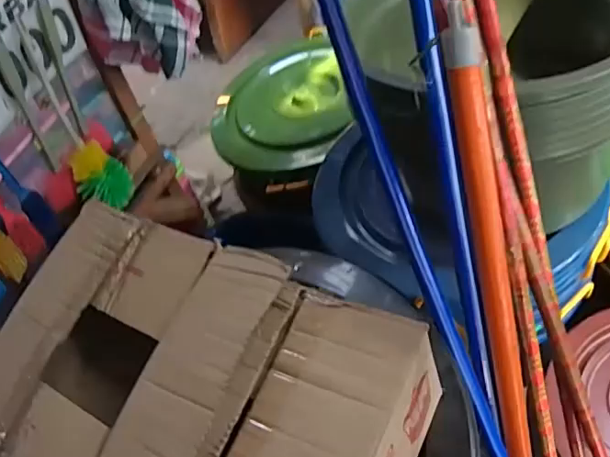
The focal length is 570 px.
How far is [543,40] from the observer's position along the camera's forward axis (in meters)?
0.835

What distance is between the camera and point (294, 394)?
1.429ft

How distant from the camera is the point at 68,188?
3.397 ft

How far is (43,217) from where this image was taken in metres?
1.036

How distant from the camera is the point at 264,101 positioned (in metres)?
1.352

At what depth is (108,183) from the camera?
1.083 metres
